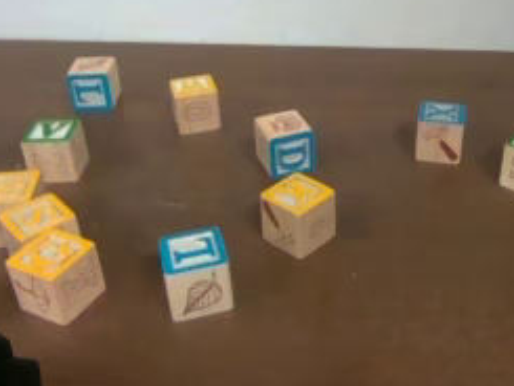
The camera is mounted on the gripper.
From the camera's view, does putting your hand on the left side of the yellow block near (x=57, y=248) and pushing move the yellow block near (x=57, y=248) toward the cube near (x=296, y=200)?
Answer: yes
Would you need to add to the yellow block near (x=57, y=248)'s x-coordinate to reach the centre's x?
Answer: yes
